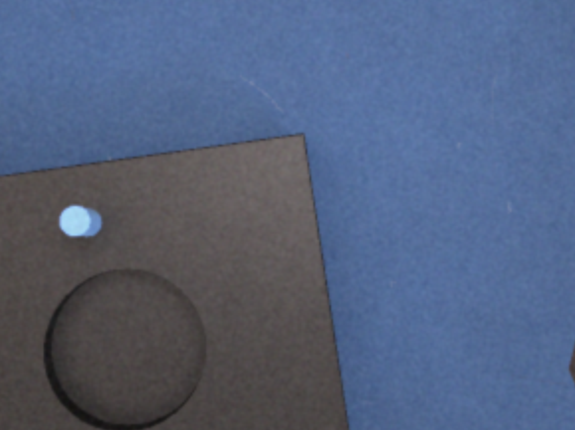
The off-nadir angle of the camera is 4°.
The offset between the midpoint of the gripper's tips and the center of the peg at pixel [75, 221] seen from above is 1.4 inches.
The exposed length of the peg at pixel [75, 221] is 0.5 inches.
